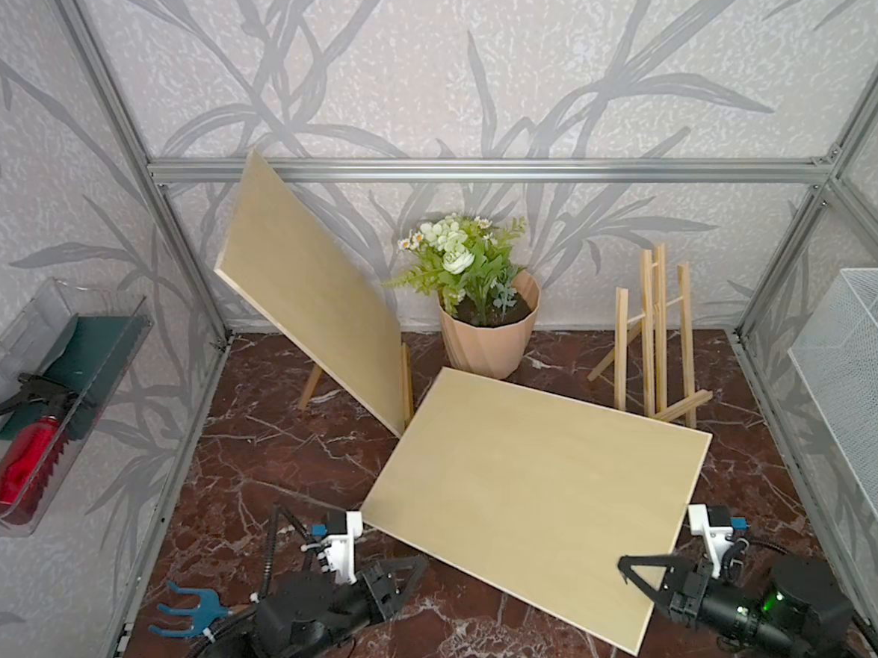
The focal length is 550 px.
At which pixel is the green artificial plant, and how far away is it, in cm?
(472, 263), 93.2 cm
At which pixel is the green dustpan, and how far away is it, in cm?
(84, 370), 72.6 cm
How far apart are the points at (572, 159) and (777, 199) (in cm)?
40.1
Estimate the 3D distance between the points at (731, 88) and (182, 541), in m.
1.163
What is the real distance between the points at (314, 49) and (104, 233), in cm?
44.1
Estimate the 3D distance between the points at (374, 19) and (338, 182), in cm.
28.2
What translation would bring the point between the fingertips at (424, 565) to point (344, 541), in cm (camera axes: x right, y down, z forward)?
-9.7, -4.6, -4.6
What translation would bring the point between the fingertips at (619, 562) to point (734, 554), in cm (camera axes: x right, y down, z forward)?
12.4, -2.2, -3.8
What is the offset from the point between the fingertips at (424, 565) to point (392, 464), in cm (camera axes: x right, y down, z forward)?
-6.2, -11.0, 16.4
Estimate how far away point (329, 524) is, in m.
0.695
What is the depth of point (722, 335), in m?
1.236
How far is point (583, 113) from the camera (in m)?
0.911
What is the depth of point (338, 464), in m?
1.012
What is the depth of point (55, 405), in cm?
65.8
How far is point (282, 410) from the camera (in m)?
1.093
